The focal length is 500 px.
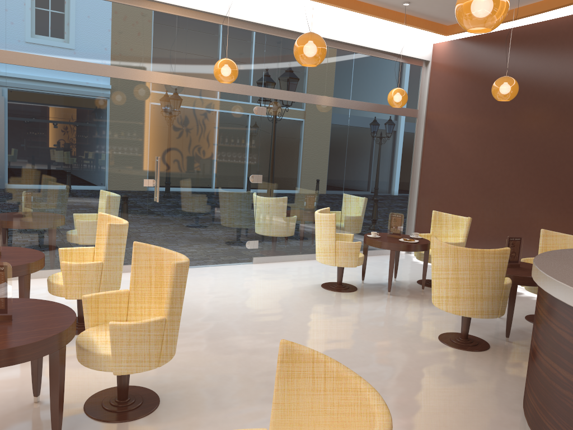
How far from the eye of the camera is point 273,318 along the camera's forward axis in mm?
5153

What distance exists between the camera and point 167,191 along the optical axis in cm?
674

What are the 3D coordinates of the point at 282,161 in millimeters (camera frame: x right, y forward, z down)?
(-56, 7620, -821)

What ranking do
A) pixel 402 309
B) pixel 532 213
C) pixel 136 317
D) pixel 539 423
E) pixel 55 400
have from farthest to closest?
1. pixel 532 213
2. pixel 402 309
3. pixel 136 317
4. pixel 539 423
5. pixel 55 400

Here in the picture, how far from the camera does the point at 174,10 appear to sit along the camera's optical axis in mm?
6443

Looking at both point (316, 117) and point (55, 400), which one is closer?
point (55, 400)

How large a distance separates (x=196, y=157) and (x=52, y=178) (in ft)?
6.09

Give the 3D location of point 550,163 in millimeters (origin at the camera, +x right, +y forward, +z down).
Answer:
(3680, 6907, -720)

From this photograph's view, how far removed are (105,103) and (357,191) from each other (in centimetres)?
428

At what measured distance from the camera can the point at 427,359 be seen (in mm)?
4364

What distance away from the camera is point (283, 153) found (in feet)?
25.0

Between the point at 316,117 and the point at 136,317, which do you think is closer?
the point at 136,317

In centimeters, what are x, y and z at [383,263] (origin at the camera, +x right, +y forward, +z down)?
(161, 823, 81)

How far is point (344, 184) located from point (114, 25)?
421 centimetres

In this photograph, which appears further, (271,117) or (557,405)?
(271,117)

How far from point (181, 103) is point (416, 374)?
4.56 meters

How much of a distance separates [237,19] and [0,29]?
2.93m

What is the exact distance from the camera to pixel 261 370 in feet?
12.8

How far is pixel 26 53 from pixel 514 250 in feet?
19.1

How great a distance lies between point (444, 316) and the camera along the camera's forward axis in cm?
563

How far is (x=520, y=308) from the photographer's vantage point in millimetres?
6129

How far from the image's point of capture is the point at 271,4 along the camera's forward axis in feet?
23.1

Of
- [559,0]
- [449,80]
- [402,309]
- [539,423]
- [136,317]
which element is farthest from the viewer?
[449,80]
